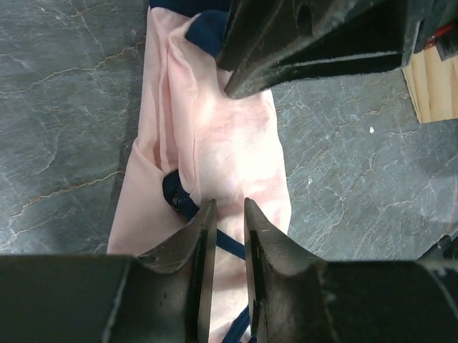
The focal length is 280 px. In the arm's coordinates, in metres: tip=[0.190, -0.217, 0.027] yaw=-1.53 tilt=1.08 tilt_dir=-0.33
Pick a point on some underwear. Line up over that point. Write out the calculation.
Underwear: pixel (222, 136)
Going straight down, the gripper lands at: (224, 207)
Gap right in the image ~ -0.002 m
Gap up in the image ~ 0.038 m
Image right, in the arm's axes = (cos(yaw), sin(yaw)) = (cos(-1.53), sin(-1.53)) = (0.041, -0.999)
Image up, in the arm's axes = (-sin(yaw), cos(yaw)) = (0.999, 0.041)
Move = gap right * image right + gap up * image up = -0.002 * (0.041, -0.999) + 0.038 * (0.999, 0.041) = (0.038, 0.004) m
New position = tip + move = (0.190, -0.217) + (0.038, 0.004) = (0.228, -0.213) m
Length of the move = sqrt(0.038**2 + 0.004**2) = 0.038 m
Lined up to begin with (within 0.02 m)? 0.038 >= 0.02, so no
